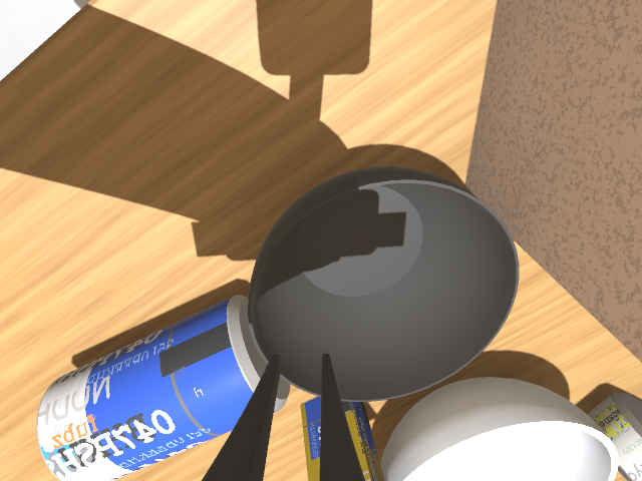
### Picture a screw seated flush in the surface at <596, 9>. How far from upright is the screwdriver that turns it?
90 degrees.

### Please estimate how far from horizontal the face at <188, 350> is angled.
66 degrees.

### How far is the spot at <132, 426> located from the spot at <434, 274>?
17.8 cm.

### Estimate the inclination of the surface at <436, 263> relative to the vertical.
37 degrees.

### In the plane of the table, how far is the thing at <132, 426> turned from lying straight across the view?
25 degrees.

